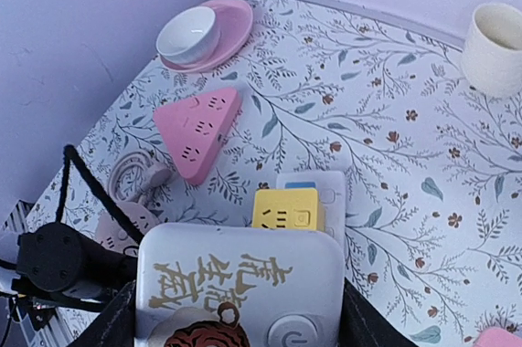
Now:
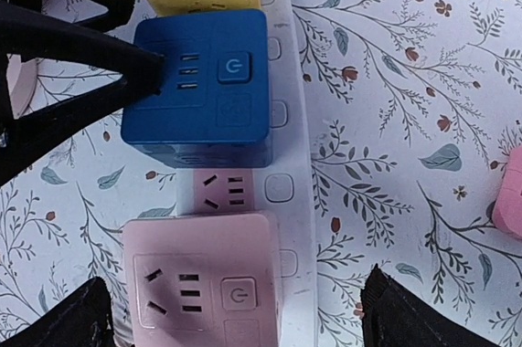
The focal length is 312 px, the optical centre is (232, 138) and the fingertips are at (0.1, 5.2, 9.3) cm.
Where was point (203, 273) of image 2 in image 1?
out of view
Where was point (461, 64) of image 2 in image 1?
[457, 267]
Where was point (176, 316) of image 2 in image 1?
out of view
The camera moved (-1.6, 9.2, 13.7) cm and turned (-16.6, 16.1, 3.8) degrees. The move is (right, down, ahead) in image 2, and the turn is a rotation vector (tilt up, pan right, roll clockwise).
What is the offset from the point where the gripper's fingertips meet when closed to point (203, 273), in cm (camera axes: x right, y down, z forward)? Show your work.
Match in image 1: out of view, so can't triangulate
Depth by eye ~ 10.7 cm
Right of the camera ~ -1.1 cm
Down from the camera ~ 5.0 cm
From the fingertips = (right, down, depth) - fingertips = (-1.1, 5.0, 10.7) - (0.1, 5.2, 9.3) = (-1.2, -0.2, 1.4) cm
Between the fingers? maybe
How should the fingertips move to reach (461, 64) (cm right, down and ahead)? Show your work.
Match in image 1: (457, 267)
Lens distortion: too large to triangulate
Depth by eye ~ 18.8 cm
Right of the camera ~ 17.3 cm
Down from the camera ~ -5.6 cm
From the fingertips = (right, down, depth) - fingertips = (17.3, -5.6, 18.8) - (0.1, 5.2, 9.3) = (17.2, -10.8, 9.5) cm
Between the fingers? no
